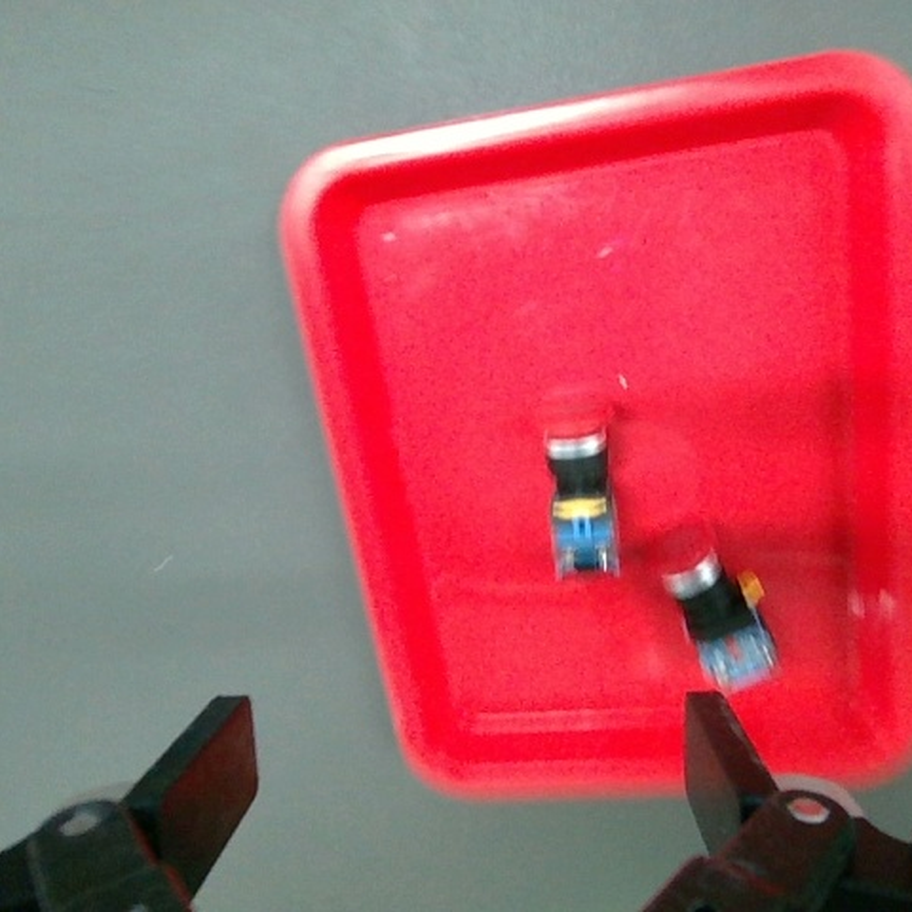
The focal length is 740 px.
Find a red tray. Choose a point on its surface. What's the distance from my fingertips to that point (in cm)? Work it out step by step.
Where the fingertips would meet: at (472, 742), depth ≈ 16.4 cm
Red tray: at (696, 251), depth ≈ 32.6 cm
Ahead = object depth - fingertip depth = 32.6 - 16.4 = 16.2 cm
Right of the fingertips ≈ 8.9 cm
Down from the fingertips ≈ -15.7 cm
Total distance = √(ahead² + right² + down²) = √(16.2² + 8.9² + (-15.7)²) = 24.3 cm
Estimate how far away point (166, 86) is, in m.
0.338
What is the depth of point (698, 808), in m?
0.141
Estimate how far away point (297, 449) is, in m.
0.384
